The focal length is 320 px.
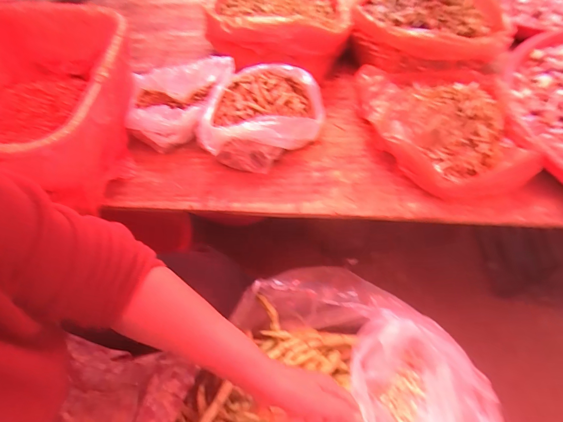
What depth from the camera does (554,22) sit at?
805 millimetres

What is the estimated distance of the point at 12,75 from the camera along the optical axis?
68.3cm

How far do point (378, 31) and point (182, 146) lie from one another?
1.521ft

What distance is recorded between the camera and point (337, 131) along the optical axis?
64.3 cm

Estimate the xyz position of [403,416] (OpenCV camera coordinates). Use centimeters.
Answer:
(18.8, 31.6, 49.9)

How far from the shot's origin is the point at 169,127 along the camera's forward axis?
0.57 m

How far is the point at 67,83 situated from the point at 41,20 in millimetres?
133

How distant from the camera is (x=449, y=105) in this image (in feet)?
1.88

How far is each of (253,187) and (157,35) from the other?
1.922 ft

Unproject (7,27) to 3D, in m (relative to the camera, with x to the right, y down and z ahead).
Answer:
(-0.556, -0.373, 0.658)

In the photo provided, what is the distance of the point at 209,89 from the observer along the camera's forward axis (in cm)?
62.6

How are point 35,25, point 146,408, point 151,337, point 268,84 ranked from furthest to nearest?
1. point 35,25
2. point 268,84
3. point 146,408
4. point 151,337

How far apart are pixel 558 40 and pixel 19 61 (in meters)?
1.19

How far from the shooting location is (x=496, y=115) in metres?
0.56

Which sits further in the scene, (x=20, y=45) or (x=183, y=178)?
(x=20, y=45)

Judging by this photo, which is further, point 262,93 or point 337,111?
point 337,111

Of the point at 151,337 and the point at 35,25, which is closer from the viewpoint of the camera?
the point at 151,337

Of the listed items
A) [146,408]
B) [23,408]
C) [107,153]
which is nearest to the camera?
[23,408]

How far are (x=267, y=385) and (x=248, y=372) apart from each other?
2.5 cm

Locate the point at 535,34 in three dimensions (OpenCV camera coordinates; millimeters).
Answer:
(569, -397, 727)

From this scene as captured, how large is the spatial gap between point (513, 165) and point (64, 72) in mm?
886

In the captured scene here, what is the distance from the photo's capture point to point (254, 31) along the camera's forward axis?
62.7cm

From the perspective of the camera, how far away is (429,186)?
0.54 metres
